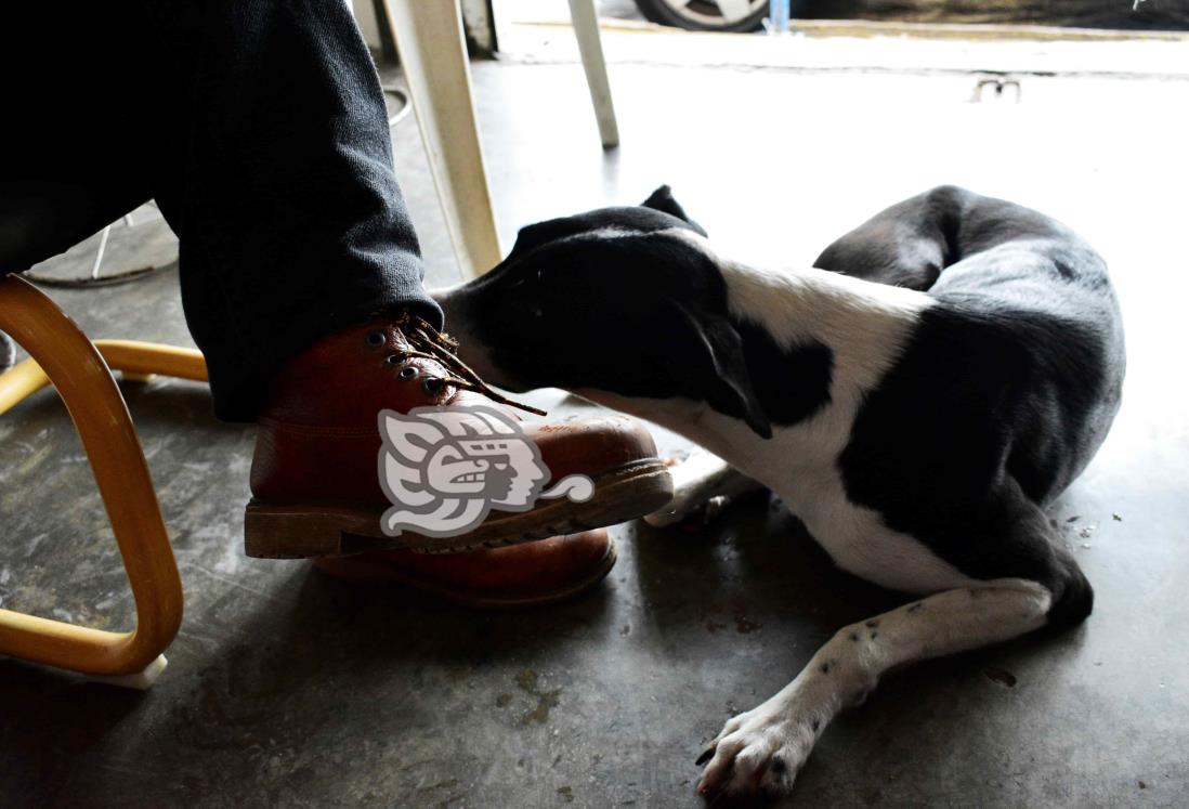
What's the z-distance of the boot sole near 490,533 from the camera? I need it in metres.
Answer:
1.047 m
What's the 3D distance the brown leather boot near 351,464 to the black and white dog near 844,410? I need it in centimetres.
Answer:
33.8 cm
